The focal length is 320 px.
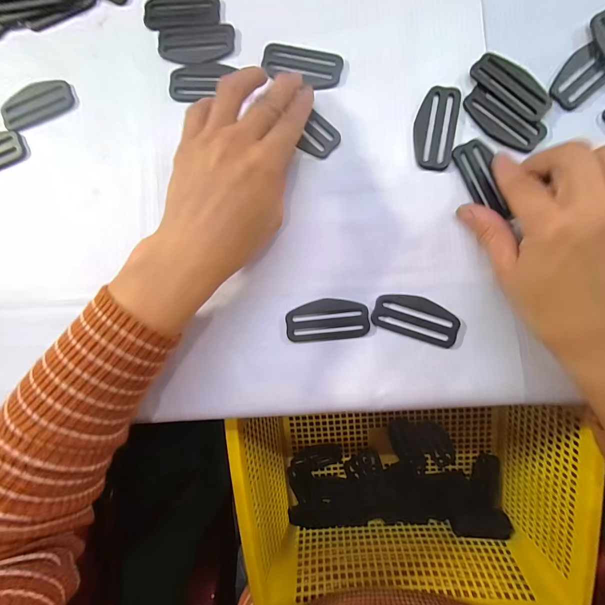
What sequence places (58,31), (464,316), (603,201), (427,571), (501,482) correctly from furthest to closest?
1. (501,482)
2. (427,571)
3. (58,31)
4. (464,316)
5. (603,201)

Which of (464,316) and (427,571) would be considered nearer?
(464,316)

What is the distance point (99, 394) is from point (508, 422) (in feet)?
1.261

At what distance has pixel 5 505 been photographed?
0.164 meters

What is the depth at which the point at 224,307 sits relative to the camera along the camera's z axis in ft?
0.794

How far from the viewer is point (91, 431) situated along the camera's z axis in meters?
0.179

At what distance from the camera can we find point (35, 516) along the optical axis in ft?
0.561

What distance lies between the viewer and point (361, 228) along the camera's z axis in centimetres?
23.4

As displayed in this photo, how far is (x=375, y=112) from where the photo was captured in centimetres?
23.8

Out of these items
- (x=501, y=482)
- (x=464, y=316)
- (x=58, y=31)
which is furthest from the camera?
(x=501, y=482)

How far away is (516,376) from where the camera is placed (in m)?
0.223

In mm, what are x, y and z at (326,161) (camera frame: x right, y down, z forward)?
(17, -104, 239)

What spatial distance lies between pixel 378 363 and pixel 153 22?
314 mm

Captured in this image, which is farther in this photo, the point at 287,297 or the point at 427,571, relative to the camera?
the point at 427,571

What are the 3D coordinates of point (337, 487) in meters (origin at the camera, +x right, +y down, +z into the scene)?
(0.043, 0.223, 0.391)

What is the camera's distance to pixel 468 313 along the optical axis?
227 millimetres

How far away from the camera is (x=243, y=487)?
0.950ft

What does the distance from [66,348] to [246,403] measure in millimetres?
118

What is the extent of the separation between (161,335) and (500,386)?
222 mm

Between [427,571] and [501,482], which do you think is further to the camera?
[501,482]

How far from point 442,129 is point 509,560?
16.68 inches

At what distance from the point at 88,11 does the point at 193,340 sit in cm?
27.8

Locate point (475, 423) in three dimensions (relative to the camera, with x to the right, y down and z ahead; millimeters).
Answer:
(195, 137, 365)
